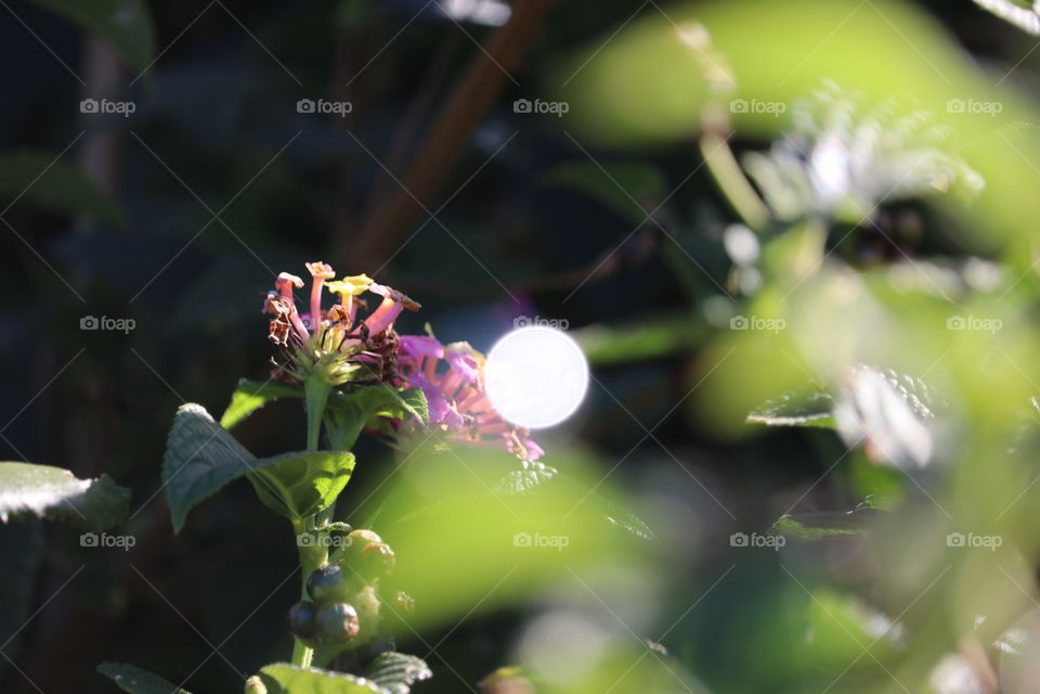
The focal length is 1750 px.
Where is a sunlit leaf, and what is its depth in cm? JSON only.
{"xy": [823, 524], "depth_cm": 30.4}
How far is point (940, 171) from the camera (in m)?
0.436
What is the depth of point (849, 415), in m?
0.341
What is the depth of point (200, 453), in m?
0.265
